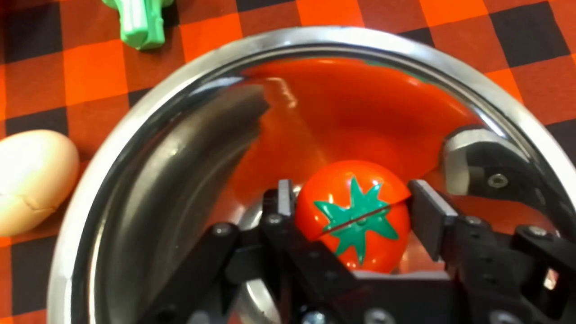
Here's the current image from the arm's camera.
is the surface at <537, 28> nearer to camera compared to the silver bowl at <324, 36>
No.

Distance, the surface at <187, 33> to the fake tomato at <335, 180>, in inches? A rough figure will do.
6 inches.

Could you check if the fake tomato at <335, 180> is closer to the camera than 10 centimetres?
No.

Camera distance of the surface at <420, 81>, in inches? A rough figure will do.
5 inches.

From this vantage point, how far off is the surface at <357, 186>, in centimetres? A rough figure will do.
15 centimetres.

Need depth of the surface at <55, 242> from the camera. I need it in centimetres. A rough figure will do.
20 centimetres.

